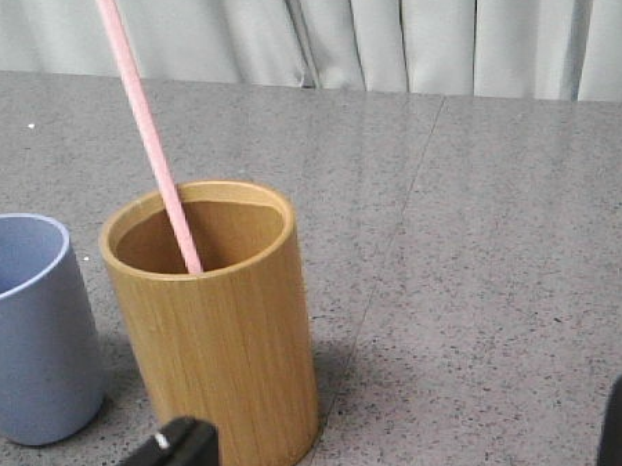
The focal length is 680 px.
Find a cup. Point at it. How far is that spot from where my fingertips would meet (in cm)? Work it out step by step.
Where the fingertips would meet: pixel (408, 461), depth ≈ 11.7 cm
Cup: pixel (219, 335), depth ≈ 28.3 cm
Forward = object depth − fingertip depth = 28.3 − 11.7 = 16.6 cm
Right of the fingertips ≈ -7.4 cm
Down from the fingertips ≈ -0.7 cm
Total distance = √(forward² + right² + down²) = √(16.6² + (-7.4)² + (-0.7)²) = 18.2 cm
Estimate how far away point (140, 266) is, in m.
0.311
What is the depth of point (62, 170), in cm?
62.2
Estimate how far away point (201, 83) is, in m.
0.784
